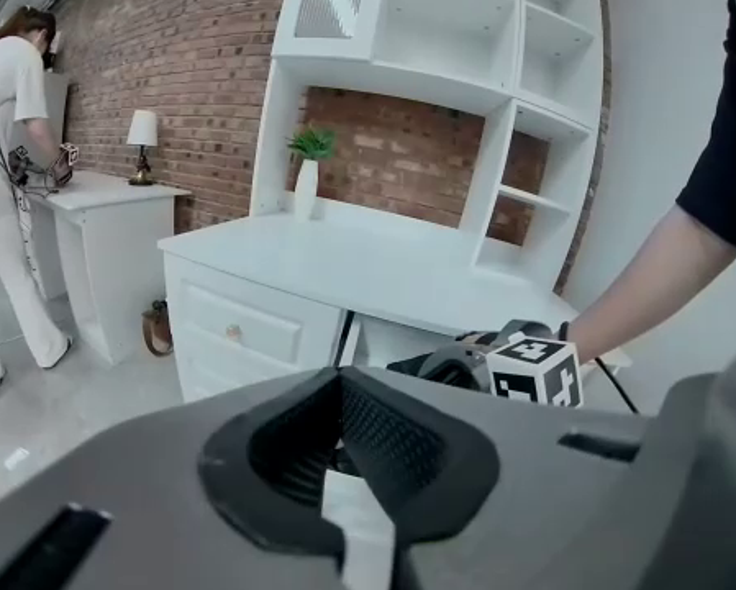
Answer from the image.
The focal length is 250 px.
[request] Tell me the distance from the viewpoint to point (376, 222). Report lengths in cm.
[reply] I'd estimate 91 cm.
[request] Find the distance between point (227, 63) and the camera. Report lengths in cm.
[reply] That's 71 cm.
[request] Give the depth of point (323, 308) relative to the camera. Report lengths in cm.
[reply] It's about 41 cm away.
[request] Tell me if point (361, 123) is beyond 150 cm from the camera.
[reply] no
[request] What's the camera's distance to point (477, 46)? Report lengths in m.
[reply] I'd estimate 0.60 m.
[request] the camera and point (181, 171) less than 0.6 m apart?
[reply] no
